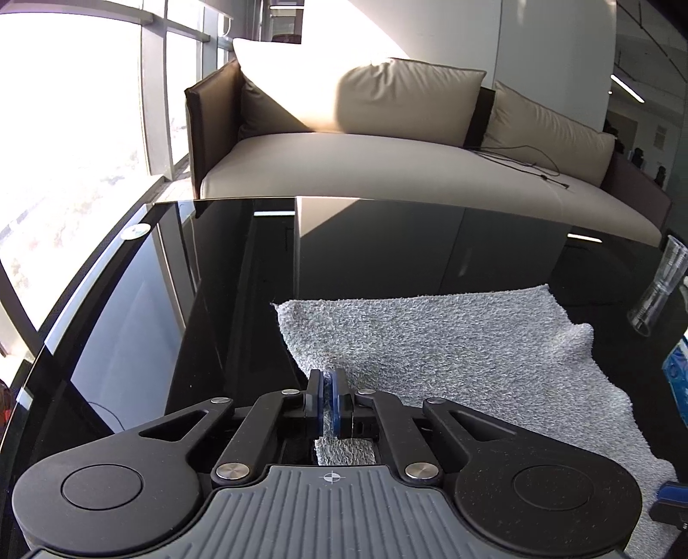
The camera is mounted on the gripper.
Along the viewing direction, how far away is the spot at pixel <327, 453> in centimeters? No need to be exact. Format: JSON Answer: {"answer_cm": 15}
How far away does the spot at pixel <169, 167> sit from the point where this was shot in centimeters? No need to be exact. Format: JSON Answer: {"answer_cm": 170}
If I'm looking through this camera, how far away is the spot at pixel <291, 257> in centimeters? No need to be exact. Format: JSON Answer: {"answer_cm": 30}
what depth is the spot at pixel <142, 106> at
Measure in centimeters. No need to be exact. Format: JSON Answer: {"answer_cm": 141}
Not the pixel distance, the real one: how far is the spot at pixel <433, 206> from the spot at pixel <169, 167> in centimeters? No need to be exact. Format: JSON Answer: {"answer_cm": 185}
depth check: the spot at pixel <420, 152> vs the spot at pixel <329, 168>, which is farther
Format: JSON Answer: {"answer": "spot at pixel <420, 152>"}
